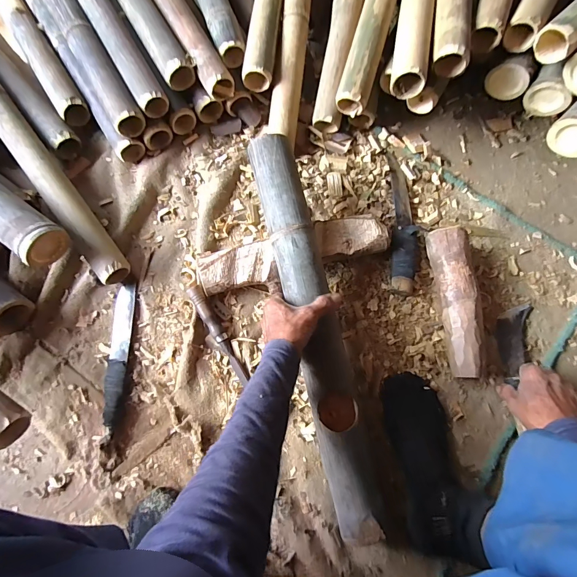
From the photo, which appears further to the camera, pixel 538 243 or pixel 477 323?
pixel 538 243

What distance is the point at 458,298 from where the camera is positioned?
0.57 meters

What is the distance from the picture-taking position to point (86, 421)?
580 mm

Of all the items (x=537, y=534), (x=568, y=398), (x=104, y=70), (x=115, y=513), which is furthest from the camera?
(x=104, y=70)

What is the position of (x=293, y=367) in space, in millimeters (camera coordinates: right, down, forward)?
(7, 101, 454)

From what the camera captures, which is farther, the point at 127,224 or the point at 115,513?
the point at 127,224

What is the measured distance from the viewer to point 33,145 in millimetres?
640

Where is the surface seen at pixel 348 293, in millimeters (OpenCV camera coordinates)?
(108, 8, 632)

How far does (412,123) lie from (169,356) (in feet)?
2.18

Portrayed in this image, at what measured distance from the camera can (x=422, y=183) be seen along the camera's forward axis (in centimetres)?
69.1

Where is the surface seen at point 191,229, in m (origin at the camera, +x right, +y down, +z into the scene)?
(-0.184, -0.112, 0.674)

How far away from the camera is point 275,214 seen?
1.815 feet

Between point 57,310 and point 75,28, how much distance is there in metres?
0.53

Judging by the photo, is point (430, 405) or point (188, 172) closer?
point (430, 405)

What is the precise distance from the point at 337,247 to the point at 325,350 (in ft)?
0.60

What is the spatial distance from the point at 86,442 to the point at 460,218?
0.76 m

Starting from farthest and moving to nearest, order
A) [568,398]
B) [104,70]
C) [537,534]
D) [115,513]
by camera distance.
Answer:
[104,70], [115,513], [568,398], [537,534]

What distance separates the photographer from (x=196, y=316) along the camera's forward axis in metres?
0.62

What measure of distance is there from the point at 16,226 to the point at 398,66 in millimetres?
648

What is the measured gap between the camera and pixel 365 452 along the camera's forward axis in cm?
51.1

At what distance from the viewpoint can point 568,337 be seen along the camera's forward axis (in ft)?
2.01

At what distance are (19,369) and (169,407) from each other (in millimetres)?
267

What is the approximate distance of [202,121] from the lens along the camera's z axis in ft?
2.31
